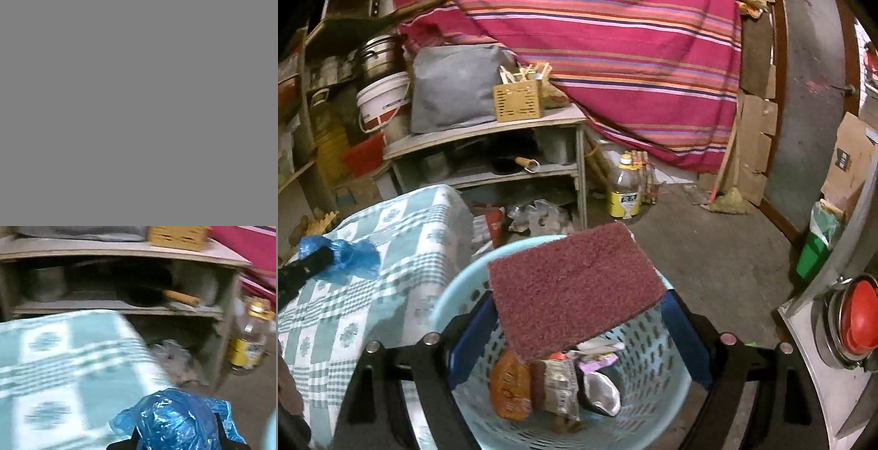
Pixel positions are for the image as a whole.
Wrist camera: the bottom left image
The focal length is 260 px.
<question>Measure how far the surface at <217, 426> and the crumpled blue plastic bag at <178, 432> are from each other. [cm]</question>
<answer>2.0 cm</answer>
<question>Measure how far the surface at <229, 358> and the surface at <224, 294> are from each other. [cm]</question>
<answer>41.5 cm</answer>
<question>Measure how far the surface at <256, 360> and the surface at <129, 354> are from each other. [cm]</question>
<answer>90.3 cm</answer>
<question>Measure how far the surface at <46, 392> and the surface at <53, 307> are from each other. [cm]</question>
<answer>55.8 cm</answer>
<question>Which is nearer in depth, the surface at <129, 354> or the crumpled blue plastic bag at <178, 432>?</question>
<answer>the crumpled blue plastic bag at <178, 432></answer>
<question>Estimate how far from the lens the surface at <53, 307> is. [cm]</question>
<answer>80.8 cm</answer>
